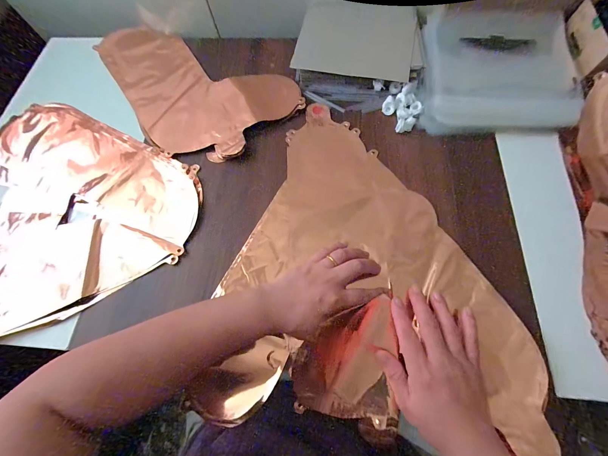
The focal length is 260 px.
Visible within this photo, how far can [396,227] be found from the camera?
0.357 metres

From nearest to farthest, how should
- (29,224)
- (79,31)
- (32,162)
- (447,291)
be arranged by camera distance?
(447,291) < (29,224) < (32,162) < (79,31)

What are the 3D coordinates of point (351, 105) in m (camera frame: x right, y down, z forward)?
(0.079, -0.204, 0.432)

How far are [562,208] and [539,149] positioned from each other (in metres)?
0.097

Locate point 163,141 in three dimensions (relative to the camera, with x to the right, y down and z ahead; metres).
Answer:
(-0.225, -0.139, 0.418)

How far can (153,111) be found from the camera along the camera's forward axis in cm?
44.3

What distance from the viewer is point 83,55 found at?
2.061ft

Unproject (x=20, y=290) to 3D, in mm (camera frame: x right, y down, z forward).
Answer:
(-353, 78, 324)

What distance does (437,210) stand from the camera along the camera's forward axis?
14.16 inches

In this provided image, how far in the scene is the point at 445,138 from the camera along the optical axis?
40.5 cm

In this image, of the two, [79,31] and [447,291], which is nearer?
[447,291]

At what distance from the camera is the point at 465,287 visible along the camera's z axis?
319mm

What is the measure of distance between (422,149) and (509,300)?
0.235 metres

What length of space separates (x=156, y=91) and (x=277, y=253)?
0.388 m

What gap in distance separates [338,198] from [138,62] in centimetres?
49.4

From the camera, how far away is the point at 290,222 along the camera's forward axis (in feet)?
1.191

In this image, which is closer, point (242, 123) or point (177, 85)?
point (242, 123)

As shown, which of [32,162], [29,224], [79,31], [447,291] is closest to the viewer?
[447,291]

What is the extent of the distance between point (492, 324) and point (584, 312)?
0.359 feet

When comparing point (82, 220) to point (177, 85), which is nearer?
point (82, 220)

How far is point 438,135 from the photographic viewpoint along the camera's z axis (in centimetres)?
40.7

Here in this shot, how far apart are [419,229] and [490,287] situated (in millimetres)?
105

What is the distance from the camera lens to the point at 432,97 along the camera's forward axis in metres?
0.402
